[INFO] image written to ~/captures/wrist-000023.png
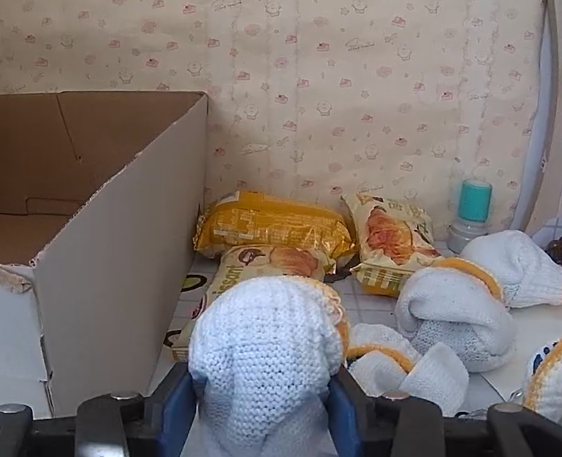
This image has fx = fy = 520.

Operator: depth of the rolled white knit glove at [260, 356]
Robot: The distance from the camera to the rolled white knit glove at [260, 356] is 0.125 metres.
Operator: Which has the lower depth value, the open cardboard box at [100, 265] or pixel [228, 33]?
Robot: In this photo, of the open cardboard box at [100, 265] and pixel [228, 33], the one closer to the camera is the open cardboard box at [100, 265].
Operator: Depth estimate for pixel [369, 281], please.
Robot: The image puts pixel [369, 281] at a depth of 0.338 metres.
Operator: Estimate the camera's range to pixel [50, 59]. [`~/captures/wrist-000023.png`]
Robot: Pixel [50, 59] appears at a camera distance of 0.389 metres.
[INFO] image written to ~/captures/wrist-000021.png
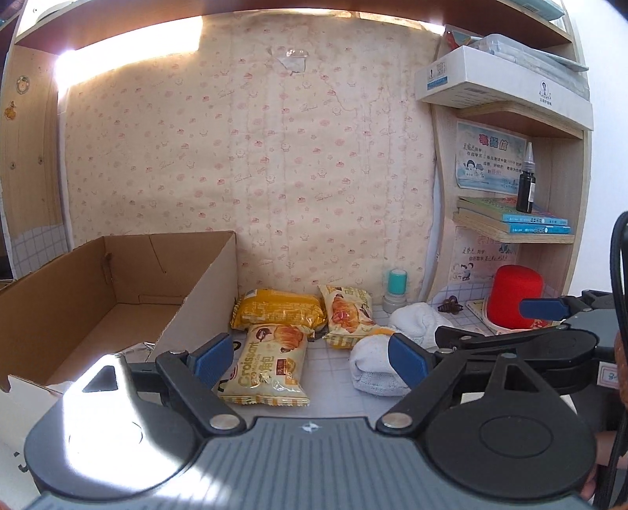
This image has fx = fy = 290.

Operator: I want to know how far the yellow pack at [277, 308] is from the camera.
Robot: The camera depth at the yellow pack at [277, 308] is 0.358 metres.
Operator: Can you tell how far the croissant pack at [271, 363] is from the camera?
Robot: Relative to the camera, the croissant pack at [271, 363] sits at a depth of 0.255 metres.
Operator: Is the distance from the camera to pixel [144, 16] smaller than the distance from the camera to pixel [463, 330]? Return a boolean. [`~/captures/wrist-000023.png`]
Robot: False
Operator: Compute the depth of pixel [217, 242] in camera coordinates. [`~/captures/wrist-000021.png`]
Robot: The distance between the lens and pixel [217, 242] is 0.385 metres.
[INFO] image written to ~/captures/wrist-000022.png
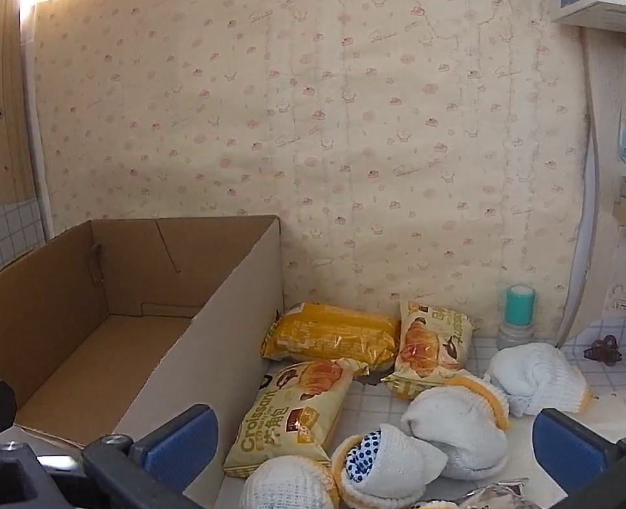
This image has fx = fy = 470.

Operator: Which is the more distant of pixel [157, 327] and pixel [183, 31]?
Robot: Measured from the camera, the farther of pixel [157, 327] and pixel [183, 31] is pixel [157, 327].
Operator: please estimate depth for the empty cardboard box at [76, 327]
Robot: The depth of the empty cardboard box at [76, 327] is 0.472 metres.
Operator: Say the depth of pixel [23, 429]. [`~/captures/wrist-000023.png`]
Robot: The camera depth at pixel [23, 429] is 0.082 metres.
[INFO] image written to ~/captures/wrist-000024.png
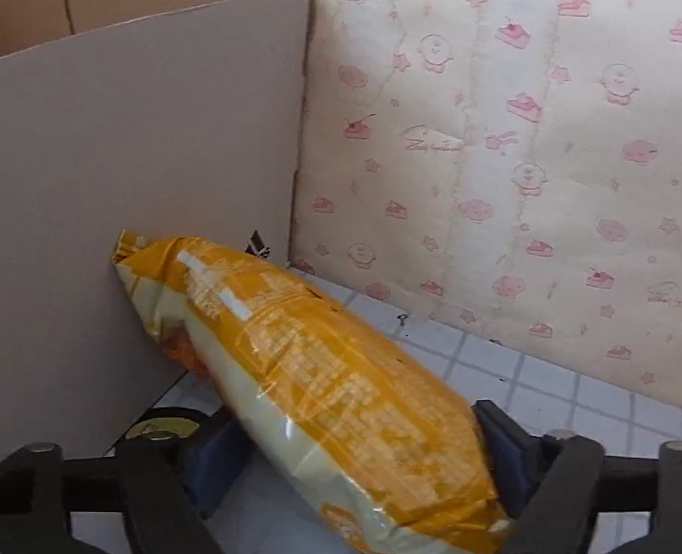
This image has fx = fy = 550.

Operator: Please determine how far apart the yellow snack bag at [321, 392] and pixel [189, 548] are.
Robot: distance from the yellow snack bag at [321, 392] to pixel [189, 548] is roughly 0.051 metres
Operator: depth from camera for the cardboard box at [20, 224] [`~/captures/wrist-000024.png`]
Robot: The camera depth at the cardboard box at [20, 224] is 0.095 metres.
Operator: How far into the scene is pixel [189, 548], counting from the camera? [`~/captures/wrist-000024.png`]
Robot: Measured from the camera, pixel [189, 548] is 0.064 metres away.
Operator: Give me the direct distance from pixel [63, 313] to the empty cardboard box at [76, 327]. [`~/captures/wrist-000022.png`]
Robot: The distance of pixel [63, 313] from the empty cardboard box at [76, 327] is about 0.026 metres.
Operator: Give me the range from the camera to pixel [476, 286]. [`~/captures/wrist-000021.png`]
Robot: Along the camera's viewing axis, pixel [476, 286] is 0.420 metres out.
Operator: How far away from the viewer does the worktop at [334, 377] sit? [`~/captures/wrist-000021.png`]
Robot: From where the picture was taken, the worktop at [334, 377] is about 0.294 metres away.
